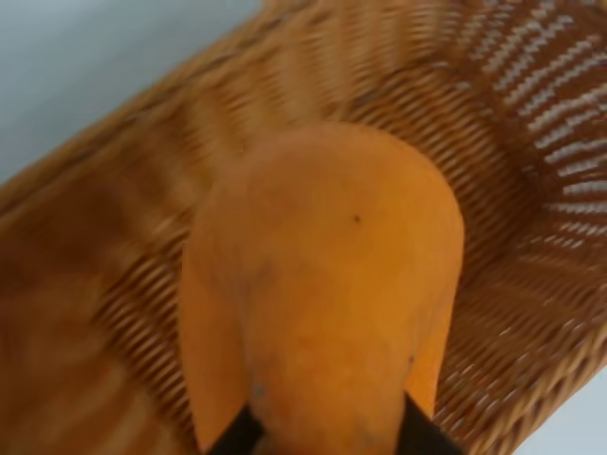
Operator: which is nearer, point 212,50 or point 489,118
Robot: Point 212,50
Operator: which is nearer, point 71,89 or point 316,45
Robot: Point 316,45
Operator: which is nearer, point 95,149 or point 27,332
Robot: Point 95,149
